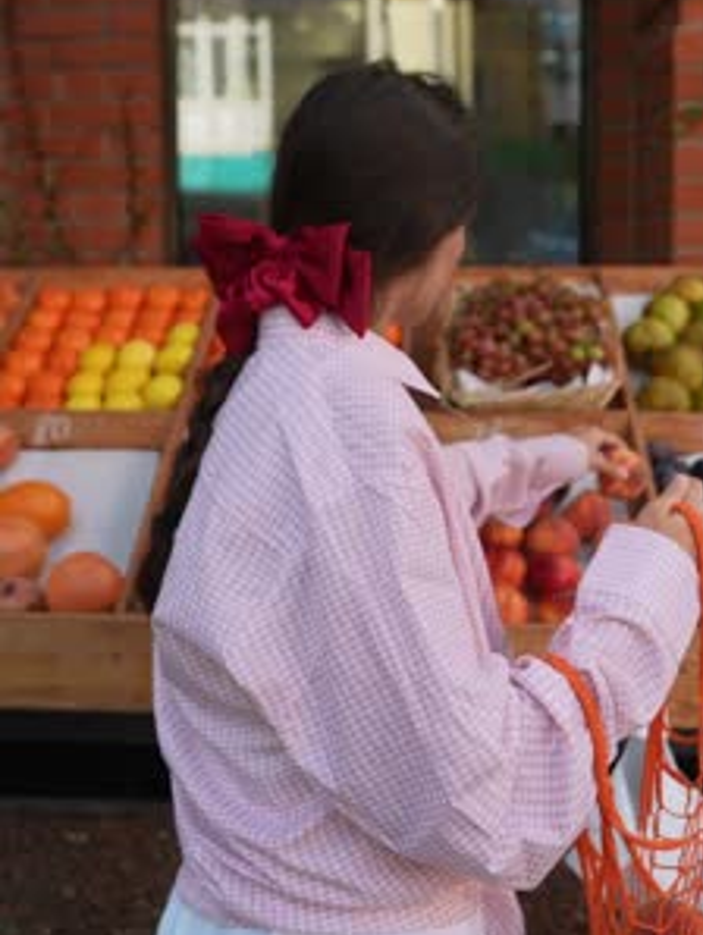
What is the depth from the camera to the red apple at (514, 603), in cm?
277.9
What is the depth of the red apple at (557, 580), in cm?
284.6
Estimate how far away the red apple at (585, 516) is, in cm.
299.6
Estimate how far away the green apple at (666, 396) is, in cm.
357.2
